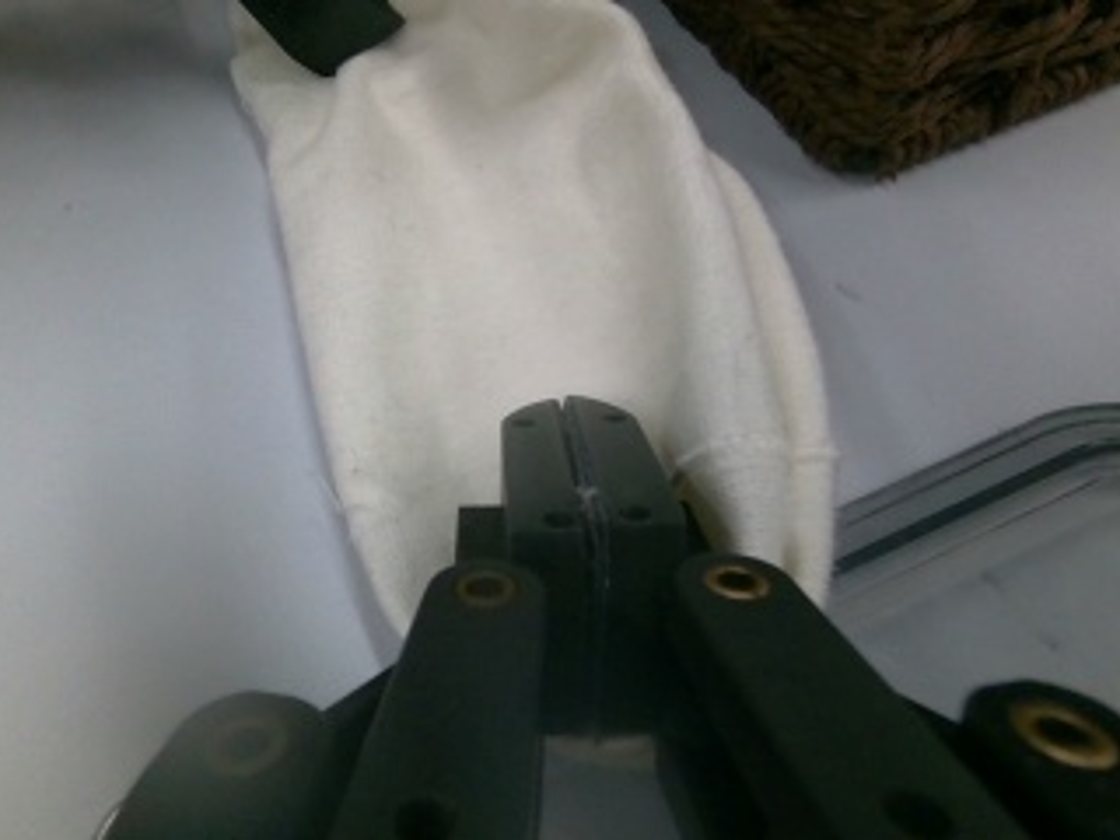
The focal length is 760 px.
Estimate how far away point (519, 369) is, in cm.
10.9
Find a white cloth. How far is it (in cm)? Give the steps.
Pixel: (537, 257)
Edge pixels: (310, 355), (776, 241)
Span in pixels = √((776 - 310)² + (355 - 241)²) = 480 px
Actual span ≈ 6.7 cm
Depth = focal length · actual span / span in pixels = 760 · 6.7 / 480 = 10.6 cm
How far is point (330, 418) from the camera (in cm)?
10.7
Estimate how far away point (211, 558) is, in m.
0.117
